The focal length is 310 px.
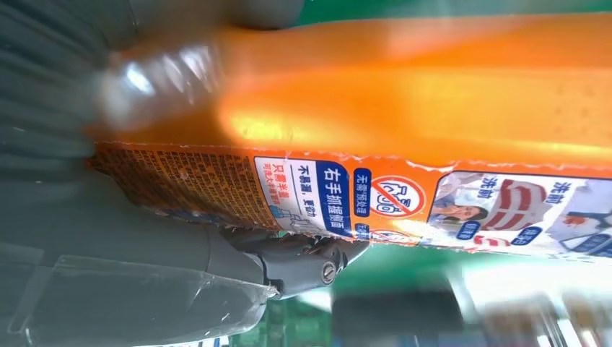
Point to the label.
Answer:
(346, 191)

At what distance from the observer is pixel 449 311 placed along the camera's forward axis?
1.776 ft
